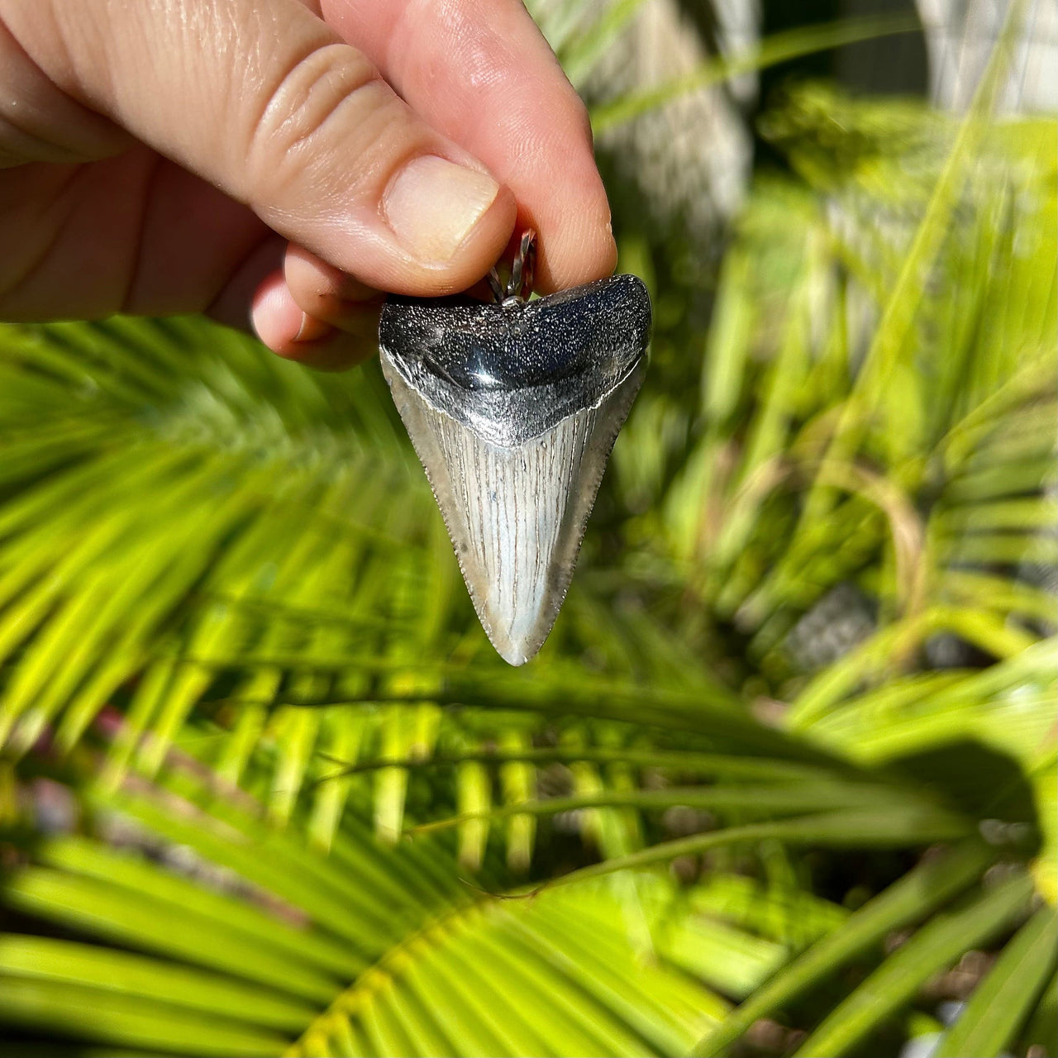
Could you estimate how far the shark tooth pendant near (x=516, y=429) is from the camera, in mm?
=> Estimated at 179mm.
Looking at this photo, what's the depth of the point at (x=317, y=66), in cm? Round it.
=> Approximately 19cm.
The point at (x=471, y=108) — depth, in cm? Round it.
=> Looks like 22cm.
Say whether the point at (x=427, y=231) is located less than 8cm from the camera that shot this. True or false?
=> false
